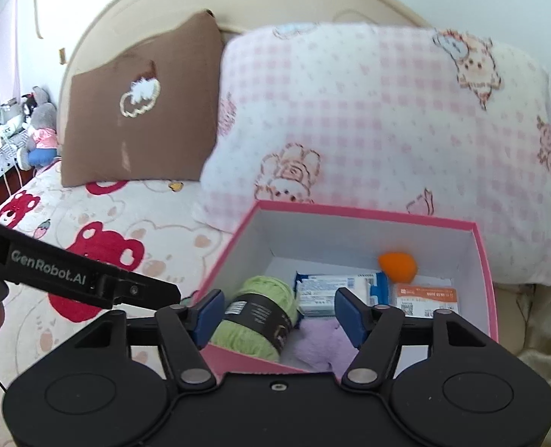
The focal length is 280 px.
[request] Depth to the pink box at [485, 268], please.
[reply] 22 centimeters
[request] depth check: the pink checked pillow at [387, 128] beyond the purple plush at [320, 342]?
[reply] Yes
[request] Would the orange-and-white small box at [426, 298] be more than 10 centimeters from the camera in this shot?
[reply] Yes
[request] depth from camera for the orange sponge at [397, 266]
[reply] 32 centimeters
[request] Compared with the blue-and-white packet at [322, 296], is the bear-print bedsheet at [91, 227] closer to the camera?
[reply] No
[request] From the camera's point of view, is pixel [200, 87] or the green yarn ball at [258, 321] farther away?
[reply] Pixel [200, 87]
